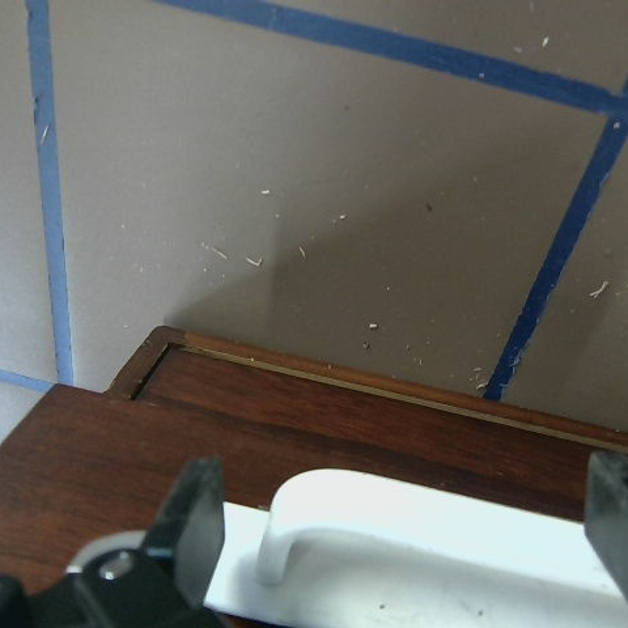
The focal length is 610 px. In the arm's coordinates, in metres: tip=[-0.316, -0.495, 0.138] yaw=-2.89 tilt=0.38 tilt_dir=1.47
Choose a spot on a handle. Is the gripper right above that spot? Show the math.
Handle: pixel (377, 517)
Where the gripper would land: (432, 234)
Offset right in the image ≈ -0.007 m
Offset up in the image ≈ -0.020 m
Image right, in the arm's axes = (cos(yaw), sin(yaw)) = (cos(-2.89), sin(-2.89)) = (-0.969, -0.249)
Image up, in the arm's axes = (-sin(yaw), cos(yaw)) = (0.249, -0.969)
Move = offset right × image right + offset up × image up = -0.007 × (-0.969, -0.249) + (-0.020) × (0.249, -0.969) = (0.002, 0.021) m
Goal = tip + move = (-0.316, -0.495) + (0.002, 0.021) = (-0.314, -0.474) m
Distance to move = √(0.002² + 0.021²) = 0.021 m
Lined up (within 0.02 m)? 0.021 ≥ 0.02, so no
